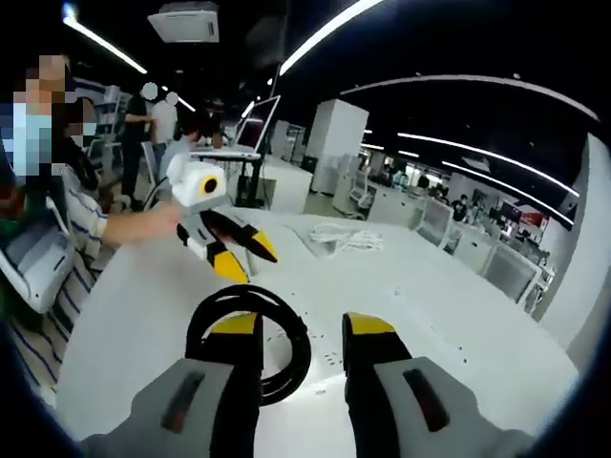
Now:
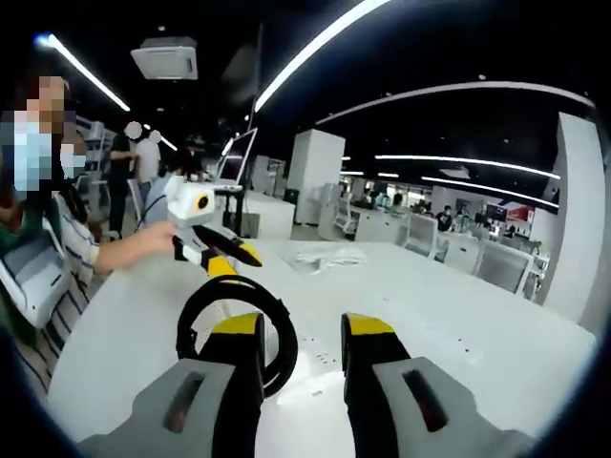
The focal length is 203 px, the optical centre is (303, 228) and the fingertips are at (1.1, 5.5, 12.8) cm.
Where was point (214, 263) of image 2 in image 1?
[220, 260]
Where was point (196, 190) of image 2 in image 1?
[203, 172]
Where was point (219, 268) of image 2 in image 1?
[226, 266]
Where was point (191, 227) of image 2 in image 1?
[197, 213]
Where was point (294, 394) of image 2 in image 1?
[298, 393]
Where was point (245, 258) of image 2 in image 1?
[259, 250]
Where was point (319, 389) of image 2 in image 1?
[322, 388]
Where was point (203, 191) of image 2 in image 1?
[212, 172]
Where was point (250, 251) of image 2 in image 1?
[264, 243]
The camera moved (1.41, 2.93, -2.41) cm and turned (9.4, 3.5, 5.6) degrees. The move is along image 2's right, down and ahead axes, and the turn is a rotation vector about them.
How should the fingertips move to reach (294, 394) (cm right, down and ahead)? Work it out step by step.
Same point in image 1: (298, 393)
Lens distortion: too large to triangulate
Estimated depth ≈ 16.6 cm
Right of the camera ≈ -1.0 cm
Down from the camera ≈ 18.1 cm
From the fingertips = (right, down, depth) - fingertips = (-1.0, 18.1, 16.6) - (1.1, 5.5, 12.8) = (-2.1, 12.6, 3.8) cm
If I closed now, would that point be between the fingertips? no
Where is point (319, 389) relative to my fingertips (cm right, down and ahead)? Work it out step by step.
Same point in image 1: (322, 388)
Lens distortion: too large to triangulate
Estimated depth ≈ 17.7 cm
Right of the camera ≈ 1.8 cm
Down from the camera ≈ 18.4 cm
From the fingertips = (right, down, depth) - fingertips = (1.8, 18.4, 17.7) - (1.1, 5.5, 12.8) = (0.7, 12.9, 4.9) cm
If I closed now, would that point be between the fingertips? no
